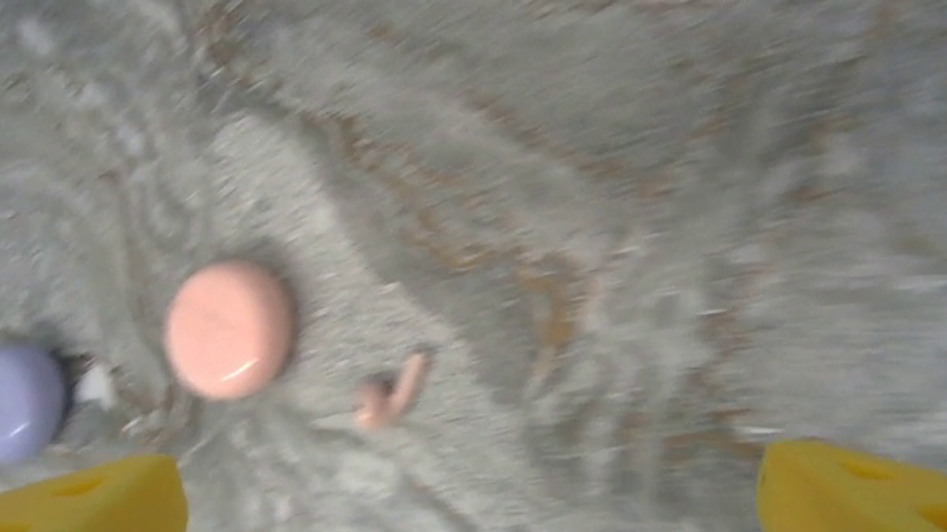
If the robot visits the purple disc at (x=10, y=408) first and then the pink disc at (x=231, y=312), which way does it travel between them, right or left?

Right.

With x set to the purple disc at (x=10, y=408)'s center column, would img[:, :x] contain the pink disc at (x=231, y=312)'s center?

No.

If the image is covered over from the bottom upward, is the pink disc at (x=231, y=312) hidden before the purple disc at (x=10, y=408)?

No.

